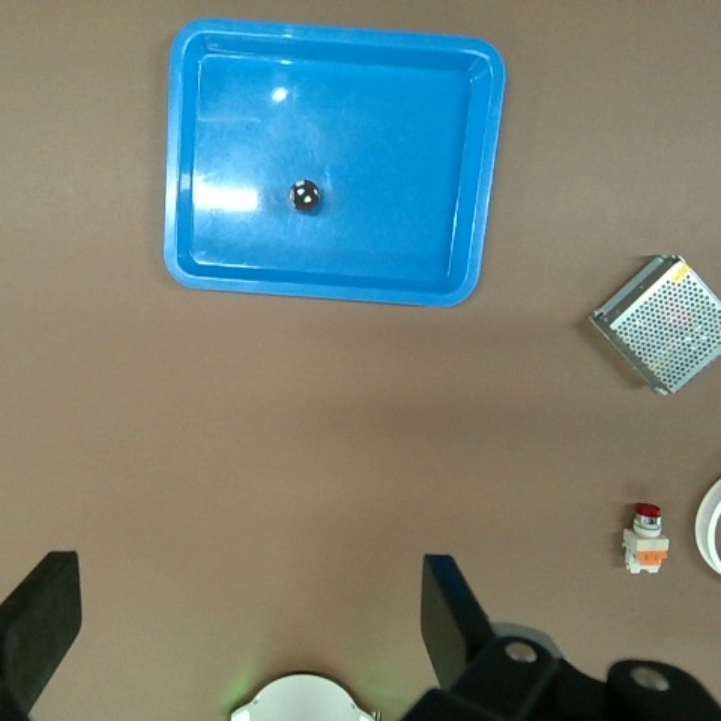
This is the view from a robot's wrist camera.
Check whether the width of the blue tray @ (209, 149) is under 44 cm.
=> yes
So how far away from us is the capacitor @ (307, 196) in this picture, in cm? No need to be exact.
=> about 58 cm
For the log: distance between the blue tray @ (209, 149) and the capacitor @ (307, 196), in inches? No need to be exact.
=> about 5 in
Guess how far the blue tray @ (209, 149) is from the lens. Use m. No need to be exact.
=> about 0.62 m
